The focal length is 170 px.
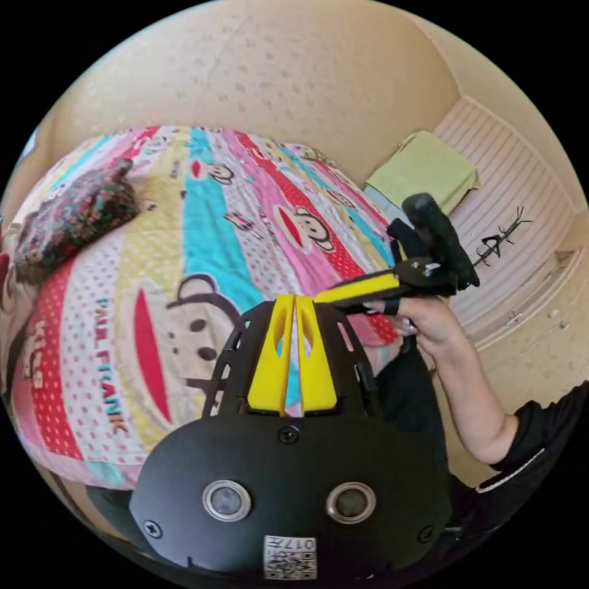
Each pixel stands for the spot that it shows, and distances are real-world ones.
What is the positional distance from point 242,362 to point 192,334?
176 mm

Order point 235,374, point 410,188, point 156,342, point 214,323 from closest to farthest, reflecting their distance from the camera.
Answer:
point 235,374 → point 156,342 → point 214,323 → point 410,188

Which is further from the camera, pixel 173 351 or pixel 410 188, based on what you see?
pixel 410 188

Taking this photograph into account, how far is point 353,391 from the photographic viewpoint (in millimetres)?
65

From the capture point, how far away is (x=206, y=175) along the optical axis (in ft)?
1.537

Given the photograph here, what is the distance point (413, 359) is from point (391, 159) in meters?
2.702

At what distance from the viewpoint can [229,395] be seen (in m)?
0.062

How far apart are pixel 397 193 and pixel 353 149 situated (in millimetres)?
815

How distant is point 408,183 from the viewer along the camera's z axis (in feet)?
5.578

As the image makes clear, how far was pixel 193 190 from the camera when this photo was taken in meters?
0.405

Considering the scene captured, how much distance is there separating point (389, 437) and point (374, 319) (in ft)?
1.424

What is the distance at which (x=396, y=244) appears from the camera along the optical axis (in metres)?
0.808

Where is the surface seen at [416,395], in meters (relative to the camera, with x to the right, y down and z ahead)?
(0.348, 0.273, 0.391)

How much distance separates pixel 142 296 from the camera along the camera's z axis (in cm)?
19.5

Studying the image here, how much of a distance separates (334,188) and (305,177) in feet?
0.798

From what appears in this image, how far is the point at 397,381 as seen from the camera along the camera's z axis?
1.439 feet

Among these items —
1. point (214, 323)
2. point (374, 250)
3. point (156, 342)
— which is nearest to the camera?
point (156, 342)

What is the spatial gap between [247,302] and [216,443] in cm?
25.2

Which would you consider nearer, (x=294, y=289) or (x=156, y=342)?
(x=156, y=342)

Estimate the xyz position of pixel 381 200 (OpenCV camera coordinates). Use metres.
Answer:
(1.163, -1.377, 1.992)

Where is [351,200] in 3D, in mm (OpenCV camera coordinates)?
(355, -659, 1003)

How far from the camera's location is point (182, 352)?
7.41 inches

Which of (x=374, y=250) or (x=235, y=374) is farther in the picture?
(x=374, y=250)
